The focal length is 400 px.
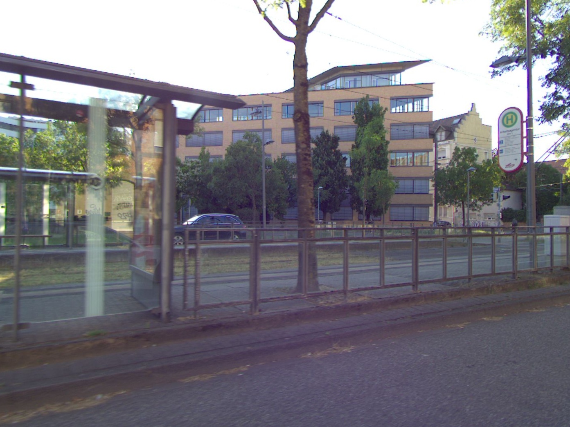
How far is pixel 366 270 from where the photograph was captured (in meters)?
8.27

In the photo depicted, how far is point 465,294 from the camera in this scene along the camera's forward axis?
269 inches

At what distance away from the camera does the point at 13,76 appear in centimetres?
340

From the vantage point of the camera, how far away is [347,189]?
5615 centimetres

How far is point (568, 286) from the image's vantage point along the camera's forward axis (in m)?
8.10

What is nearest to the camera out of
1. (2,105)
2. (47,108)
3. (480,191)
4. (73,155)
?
(2,105)

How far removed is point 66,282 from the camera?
26.9 ft

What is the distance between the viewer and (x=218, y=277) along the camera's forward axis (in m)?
6.88

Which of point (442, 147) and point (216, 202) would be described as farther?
point (442, 147)

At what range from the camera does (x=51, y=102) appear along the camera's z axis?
16.3 ft

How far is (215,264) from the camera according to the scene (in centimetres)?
1149

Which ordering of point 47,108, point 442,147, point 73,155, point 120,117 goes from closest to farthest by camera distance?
point 47,108 < point 120,117 < point 73,155 < point 442,147

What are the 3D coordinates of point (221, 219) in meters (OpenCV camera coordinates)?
(-3.20, 0.29, 20.14)

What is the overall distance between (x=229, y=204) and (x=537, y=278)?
108 feet

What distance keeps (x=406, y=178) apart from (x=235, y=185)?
104ft

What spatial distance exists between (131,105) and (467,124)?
83.2 m

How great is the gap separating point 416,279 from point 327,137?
43.2m

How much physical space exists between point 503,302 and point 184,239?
17.0ft

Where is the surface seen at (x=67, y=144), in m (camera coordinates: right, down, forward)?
(-12.58, -3.85, 22.76)

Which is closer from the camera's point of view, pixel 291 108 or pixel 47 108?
pixel 47 108

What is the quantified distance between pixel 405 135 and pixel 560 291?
49535 millimetres

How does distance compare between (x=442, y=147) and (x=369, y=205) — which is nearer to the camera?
(x=369, y=205)

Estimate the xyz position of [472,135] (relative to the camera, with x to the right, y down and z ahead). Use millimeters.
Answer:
(36306, -14614, 79526)
